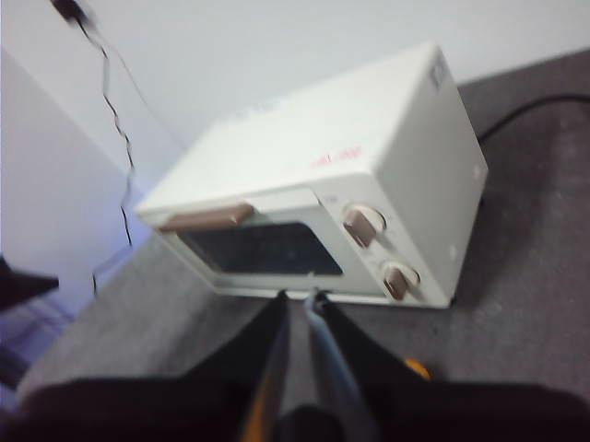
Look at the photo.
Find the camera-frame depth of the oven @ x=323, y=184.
~33.9 centimeters
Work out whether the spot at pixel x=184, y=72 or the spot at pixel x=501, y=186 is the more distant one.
the spot at pixel x=184, y=72
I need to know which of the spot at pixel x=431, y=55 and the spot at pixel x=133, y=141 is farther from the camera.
the spot at pixel x=133, y=141
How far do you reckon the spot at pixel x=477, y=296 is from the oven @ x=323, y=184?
~20.7 centimeters
